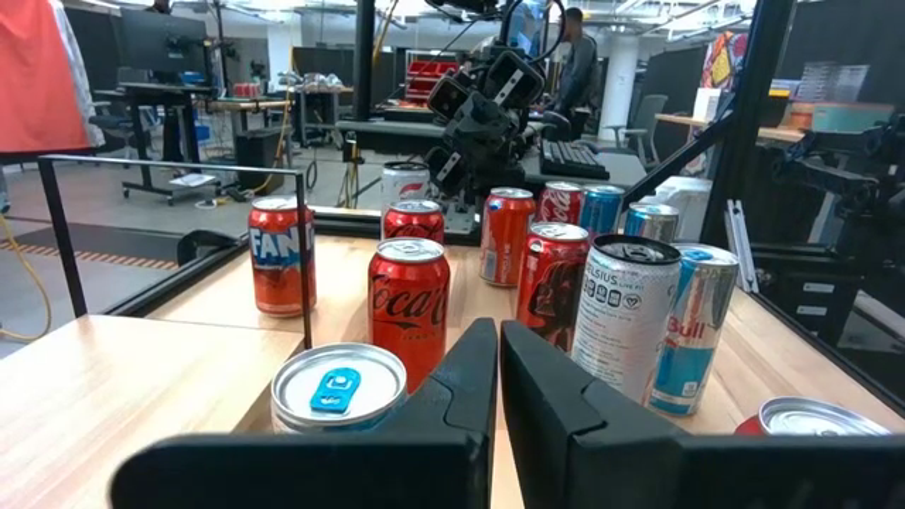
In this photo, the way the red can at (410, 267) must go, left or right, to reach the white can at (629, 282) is right.
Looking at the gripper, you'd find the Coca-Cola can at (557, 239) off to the right in this shot.
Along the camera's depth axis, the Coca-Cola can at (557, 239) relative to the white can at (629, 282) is farther.
